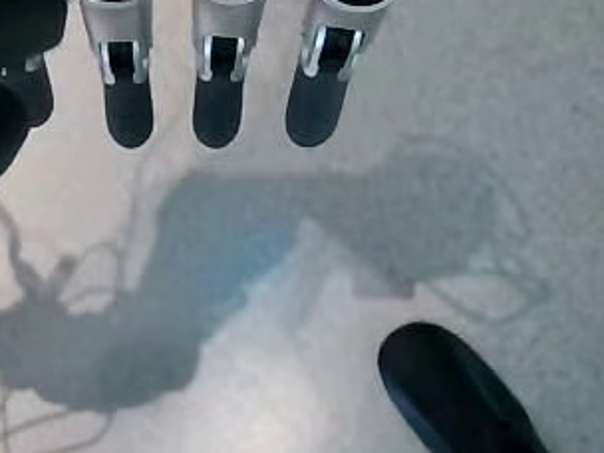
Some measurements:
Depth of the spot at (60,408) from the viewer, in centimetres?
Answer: 54.3 cm
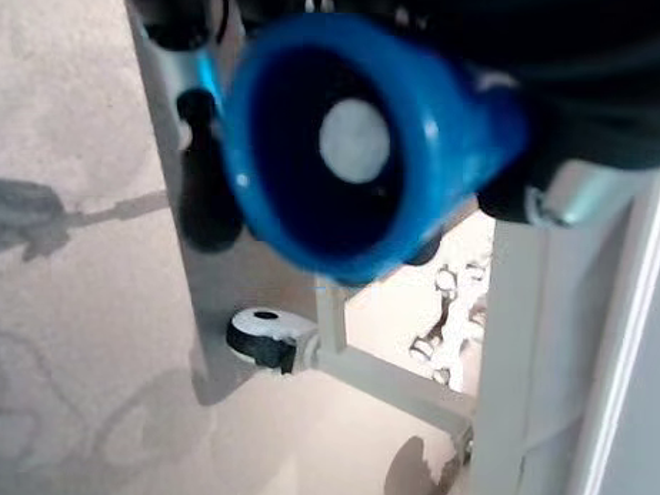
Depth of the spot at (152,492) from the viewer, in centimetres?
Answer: 65.7 cm
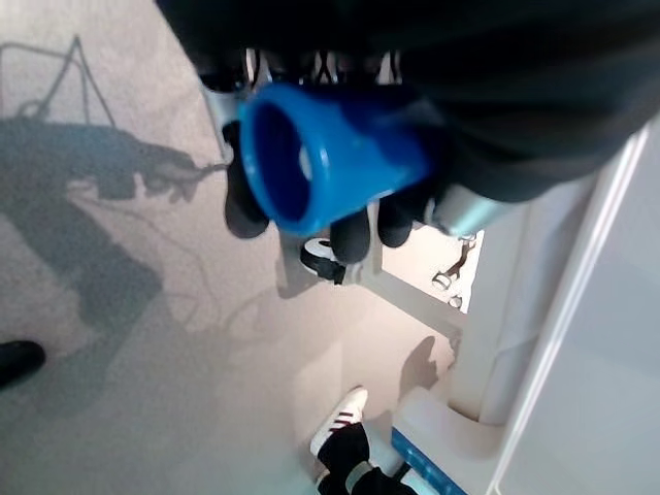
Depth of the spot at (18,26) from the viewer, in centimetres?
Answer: 35.5 cm
